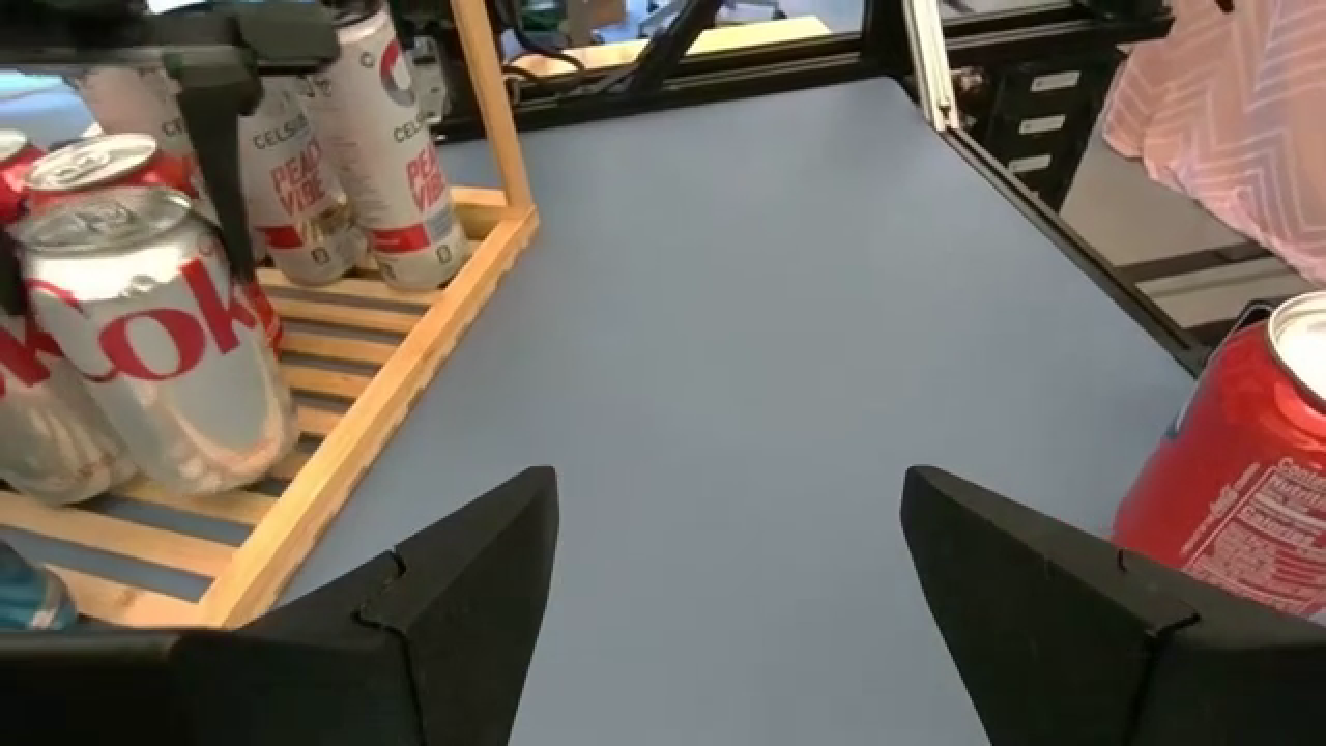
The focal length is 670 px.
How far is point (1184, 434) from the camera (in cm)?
21.0
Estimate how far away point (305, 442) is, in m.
0.336
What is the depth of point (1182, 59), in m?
2.061
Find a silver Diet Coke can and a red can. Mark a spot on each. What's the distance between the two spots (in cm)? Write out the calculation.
Silver Diet Coke can: at (154, 328), depth ≈ 24.2 cm
Red can: at (1223, 510), depth ≈ 19.9 cm
Offset in the image plane ≈ 35.9 cm
Depth offset = 24.2 - 19.9 = 4.3 cm
Total distance = √(offset in the image plane² + depth offset²) = √(35.9² + 4.3²) = 36.2 cm
